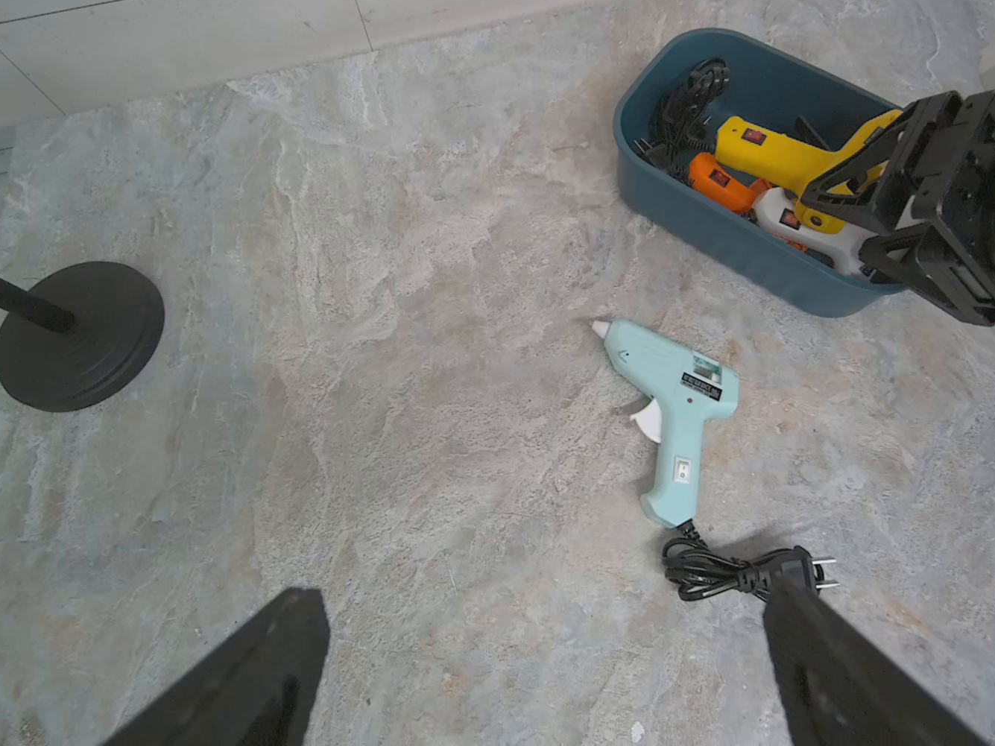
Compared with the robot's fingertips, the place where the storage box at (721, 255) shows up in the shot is higher.
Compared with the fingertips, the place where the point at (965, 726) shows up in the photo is lower.
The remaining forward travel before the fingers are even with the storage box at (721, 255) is 304 millimeters.
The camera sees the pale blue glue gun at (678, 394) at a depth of 335 millimeters.
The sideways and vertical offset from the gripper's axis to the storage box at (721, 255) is 133 millimeters to the right and 46 millimeters down.
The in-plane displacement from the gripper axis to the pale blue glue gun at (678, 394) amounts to 87 millimeters to the right and 106 millimeters down.
